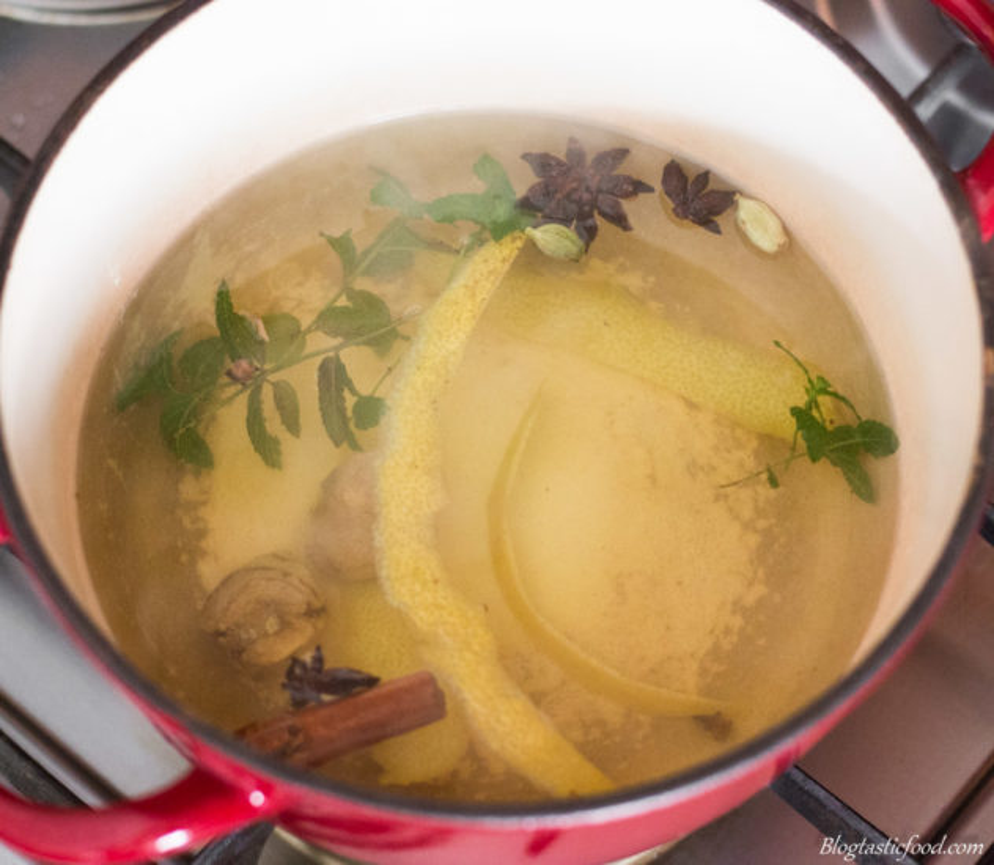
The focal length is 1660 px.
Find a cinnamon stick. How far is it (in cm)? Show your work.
Location: (349, 721)
Endpoints: (252, 746), (444, 695)
Span in the image = √((444 − 252)² + (746 − 695)²) = 199 px
True span ≈ 4.3 cm
Depth = focal length × true span ÷ span in the image = 1660 × 4.3 ÷ 199 = 35.9 cm
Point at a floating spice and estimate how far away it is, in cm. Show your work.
Location: (581, 189)
Endpoints: (530, 186), (651, 191)
Span in the image = √((651 − 530)² + (191 − 186)²) = 121 px
True span ≈ 3.2 cm
Depth = focal length × true span ÷ span in the image = 1660 × 3.2 ÷ 121 = 43.9 cm
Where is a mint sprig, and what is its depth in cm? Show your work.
Location: (831, 436)
Endpoints: (774, 345), (875, 491)
Span in the image = √((875 − 774)² + (491 − 345)²) = 178 px
True span ≈ 4.3 cm
Depth = focal length × true span ÷ span in the image = 1660 × 4.3 ÷ 178 = 40.1 cm
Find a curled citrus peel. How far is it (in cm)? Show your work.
Location: (419, 549)
Endpoints: (433, 304), (537, 785)
Span in the image = √((537 − 433)² + (785 − 304)²) = 492 px
True span ≈ 11.6 cm
Depth = focal length × true span ÷ span in the image = 1660 × 11.6 ÷ 492 = 39.1 cm
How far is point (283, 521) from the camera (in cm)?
39.6
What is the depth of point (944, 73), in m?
0.42
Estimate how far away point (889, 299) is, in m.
0.40
